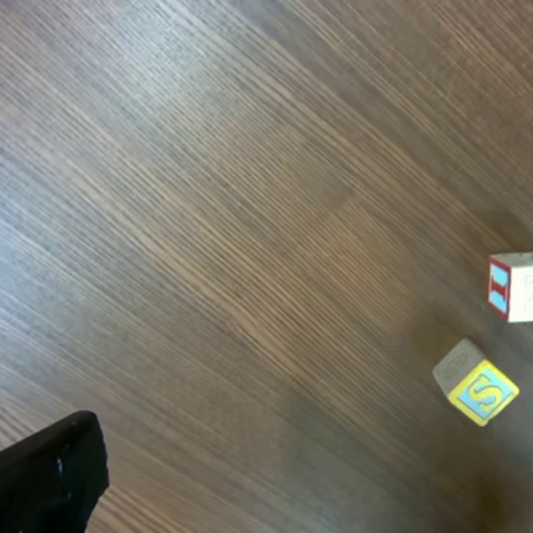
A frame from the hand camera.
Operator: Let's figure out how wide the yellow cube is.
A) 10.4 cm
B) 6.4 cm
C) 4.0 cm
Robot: C) 4.0 cm
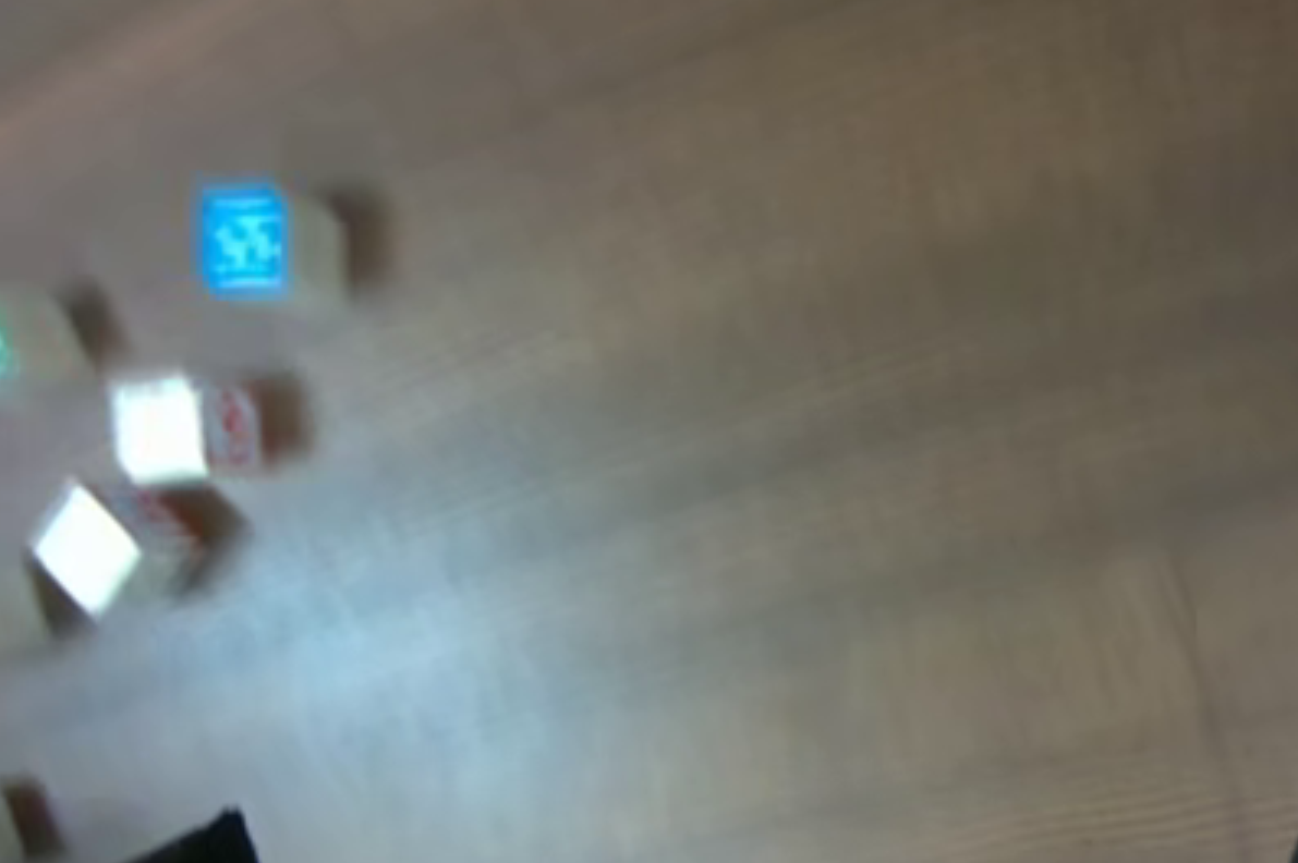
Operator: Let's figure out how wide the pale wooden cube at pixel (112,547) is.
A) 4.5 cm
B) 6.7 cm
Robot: A) 4.5 cm
